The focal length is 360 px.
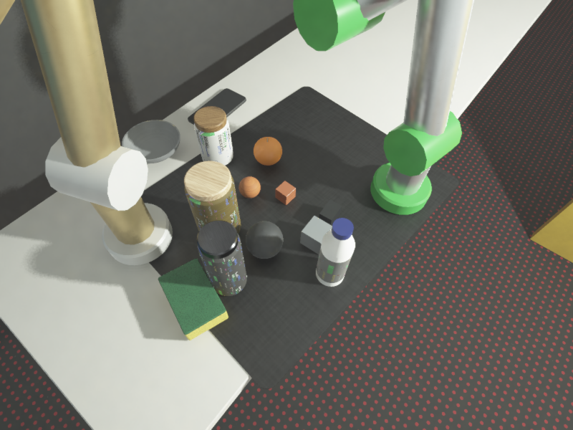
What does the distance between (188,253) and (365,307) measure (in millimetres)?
981

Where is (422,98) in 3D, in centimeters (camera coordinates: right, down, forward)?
(20.2, -17.3, 53.7)

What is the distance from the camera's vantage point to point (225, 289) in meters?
0.59

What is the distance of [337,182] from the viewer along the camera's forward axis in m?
0.76

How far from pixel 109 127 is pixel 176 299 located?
0.28 meters

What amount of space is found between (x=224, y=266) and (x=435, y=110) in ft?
1.28

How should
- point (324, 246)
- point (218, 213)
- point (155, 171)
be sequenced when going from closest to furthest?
1. point (324, 246)
2. point (218, 213)
3. point (155, 171)

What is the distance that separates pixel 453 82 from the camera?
522mm

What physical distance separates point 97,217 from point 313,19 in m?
0.53

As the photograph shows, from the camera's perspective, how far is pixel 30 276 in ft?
2.08

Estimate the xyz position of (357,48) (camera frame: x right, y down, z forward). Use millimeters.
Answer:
(203, -475, 1034)

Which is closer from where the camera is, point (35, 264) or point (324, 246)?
point (324, 246)

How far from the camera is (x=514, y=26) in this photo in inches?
43.88

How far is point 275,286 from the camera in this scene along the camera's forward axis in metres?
0.63

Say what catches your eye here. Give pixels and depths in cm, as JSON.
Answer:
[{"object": "jar", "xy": [212, 194], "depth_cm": 54.9}, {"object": "sponge", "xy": [193, 299], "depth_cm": 57.5}, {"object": "bowl", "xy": [153, 140], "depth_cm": 81.5}, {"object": "ball", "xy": [264, 239], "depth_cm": 60.9}]

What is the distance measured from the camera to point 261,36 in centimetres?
122.4

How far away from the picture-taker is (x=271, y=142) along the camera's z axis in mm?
744

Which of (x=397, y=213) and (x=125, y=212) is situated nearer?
(x=125, y=212)
